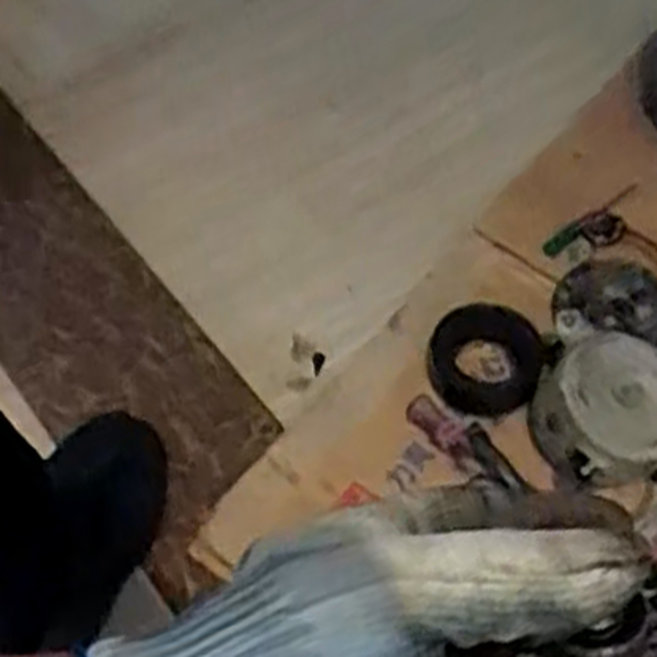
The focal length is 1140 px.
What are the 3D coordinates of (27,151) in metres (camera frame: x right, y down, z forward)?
(-0.281, -0.165, 1.052)

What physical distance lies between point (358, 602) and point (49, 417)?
69.5 cm

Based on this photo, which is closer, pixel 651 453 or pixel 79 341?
pixel 651 453

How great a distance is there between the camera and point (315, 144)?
1.05 metres

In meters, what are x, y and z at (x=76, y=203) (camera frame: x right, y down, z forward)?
(-0.230, -0.114, 1.034)

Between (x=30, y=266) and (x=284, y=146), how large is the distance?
0.847ft

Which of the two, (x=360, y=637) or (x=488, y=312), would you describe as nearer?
(x=360, y=637)

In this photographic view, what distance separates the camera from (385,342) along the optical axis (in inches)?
37.61

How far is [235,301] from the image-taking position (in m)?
1.02

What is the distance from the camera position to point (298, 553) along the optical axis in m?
0.28

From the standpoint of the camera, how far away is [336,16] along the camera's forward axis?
1.28 meters

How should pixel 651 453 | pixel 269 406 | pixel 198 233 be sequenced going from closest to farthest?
pixel 651 453 → pixel 269 406 → pixel 198 233

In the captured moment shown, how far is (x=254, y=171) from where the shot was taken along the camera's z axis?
1.06 meters

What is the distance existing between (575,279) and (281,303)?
0.26m

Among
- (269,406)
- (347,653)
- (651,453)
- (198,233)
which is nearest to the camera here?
(347,653)

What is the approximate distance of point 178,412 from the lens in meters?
0.93

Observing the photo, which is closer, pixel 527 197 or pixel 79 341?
pixel 79 341

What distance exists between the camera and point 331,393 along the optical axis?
938 millimetres

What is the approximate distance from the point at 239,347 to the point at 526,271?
0.830 ft

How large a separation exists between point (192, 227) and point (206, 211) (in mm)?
21

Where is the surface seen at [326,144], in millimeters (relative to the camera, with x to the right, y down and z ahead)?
(-2, -172, 1058)

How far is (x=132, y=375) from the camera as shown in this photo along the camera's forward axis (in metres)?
0.94

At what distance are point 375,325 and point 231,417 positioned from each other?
5.79 inches
